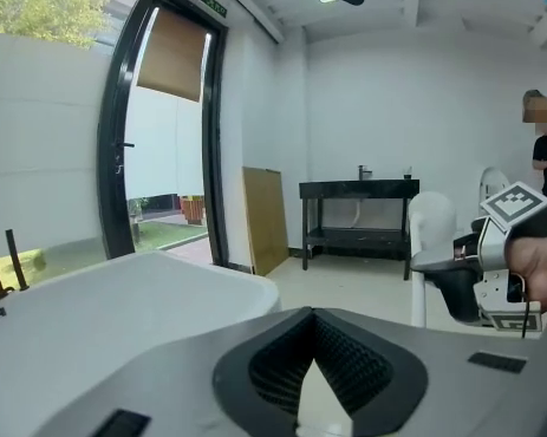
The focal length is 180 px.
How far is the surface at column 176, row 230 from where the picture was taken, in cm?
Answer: 146.3 cm.
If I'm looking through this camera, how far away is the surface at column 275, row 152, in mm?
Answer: 1956 mm.
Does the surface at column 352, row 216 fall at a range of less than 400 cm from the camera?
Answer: Yes.
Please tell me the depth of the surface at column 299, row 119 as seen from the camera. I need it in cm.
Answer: 182.1 cm.
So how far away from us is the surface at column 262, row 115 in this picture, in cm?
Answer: 172.1 cm.
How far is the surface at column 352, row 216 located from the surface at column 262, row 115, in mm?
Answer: 1480 mm.
